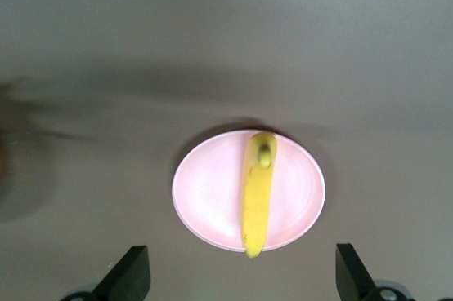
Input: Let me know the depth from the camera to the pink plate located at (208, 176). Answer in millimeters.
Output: 409 mm
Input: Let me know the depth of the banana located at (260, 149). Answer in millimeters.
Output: 335 mm
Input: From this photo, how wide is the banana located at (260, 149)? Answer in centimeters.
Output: 3.2 cm
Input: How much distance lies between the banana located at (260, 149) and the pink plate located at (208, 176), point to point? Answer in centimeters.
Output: 10.8 cm
